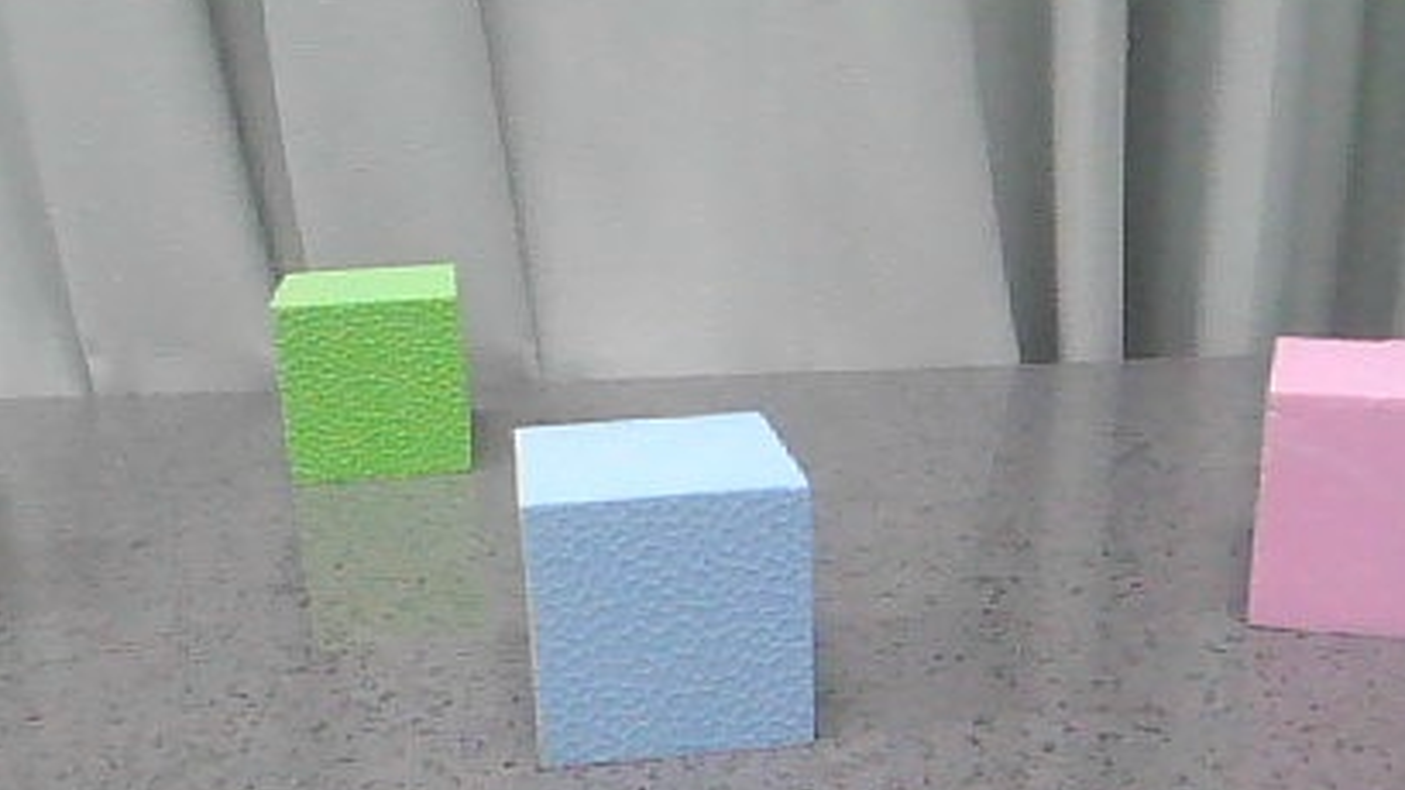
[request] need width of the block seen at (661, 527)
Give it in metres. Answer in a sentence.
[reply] From the image, the width of the block seen at (661, 527) is estimated at 0.059 metres.
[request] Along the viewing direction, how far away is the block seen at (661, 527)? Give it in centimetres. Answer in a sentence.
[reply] Seen from the camera, the block seen at (661, 527) lies at a depth of 34.7 centimetres.
